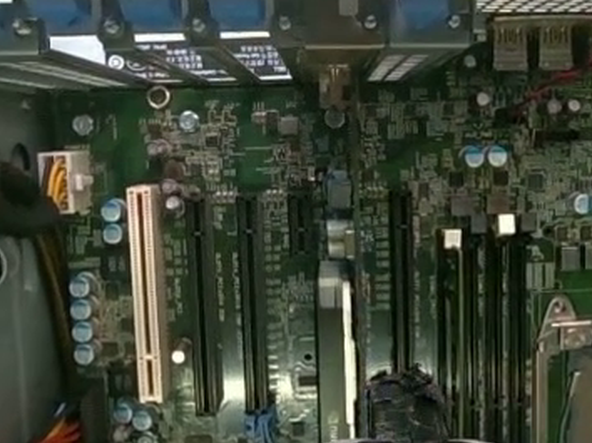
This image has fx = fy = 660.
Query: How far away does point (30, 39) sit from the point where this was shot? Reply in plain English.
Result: That's 16.0 cm.
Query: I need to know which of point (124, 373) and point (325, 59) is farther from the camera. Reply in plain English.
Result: Point (124, 373) is further away.
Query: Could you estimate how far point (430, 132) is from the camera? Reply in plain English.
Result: I'd estimate 26.5 cm.
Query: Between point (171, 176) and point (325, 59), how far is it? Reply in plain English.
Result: 10.9 cm or so.
